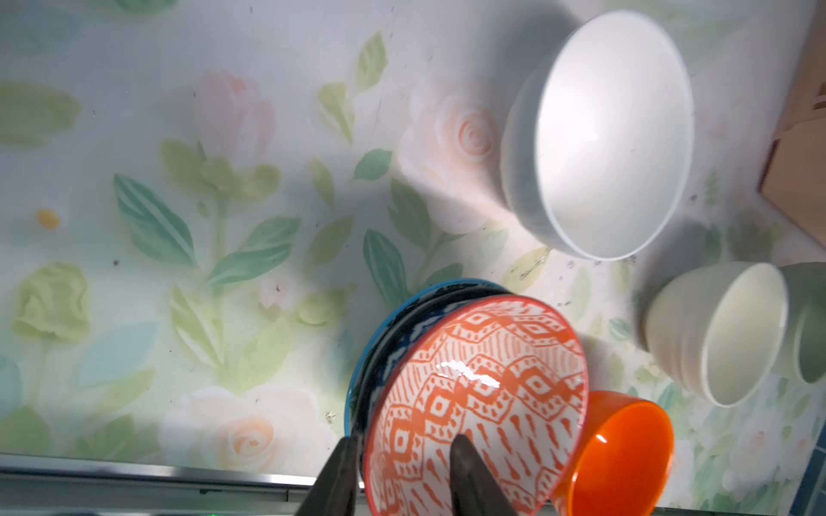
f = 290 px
Vertical misalignment, gripper frame, to the white bowl at (x=598, y=138): how much and which way?

7.6 cm up

I need to point straight at the glossy orange bowl at (x=615, y=477). How much left/right, how much up/down?

18.2 cm right, 16.9 cm down

Is the white bowl at (x=598, y=138) right of the gripper or left of it?

right

Measured only along the gripper's pointing direction, how far away from the fingertips is the glossy orange bowl at (x=615, y=477)?

8.6 cm

